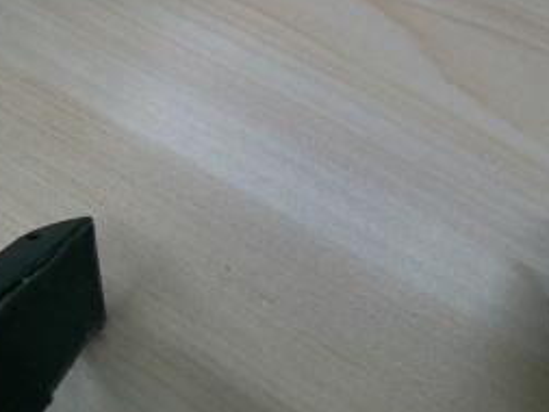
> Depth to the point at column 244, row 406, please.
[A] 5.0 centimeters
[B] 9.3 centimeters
[B] 9.3 centimeters
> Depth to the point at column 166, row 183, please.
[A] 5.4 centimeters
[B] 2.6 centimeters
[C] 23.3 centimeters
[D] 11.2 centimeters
[D] 11.2 centimeters
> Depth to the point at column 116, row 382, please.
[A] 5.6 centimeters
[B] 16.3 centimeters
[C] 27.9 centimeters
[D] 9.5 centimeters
[D] 9.5 centimeters
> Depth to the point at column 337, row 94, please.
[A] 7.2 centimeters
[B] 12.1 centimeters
[B] 12.1 centimeters
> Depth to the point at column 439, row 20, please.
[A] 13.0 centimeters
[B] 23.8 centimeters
[A] 13.0 centimeters
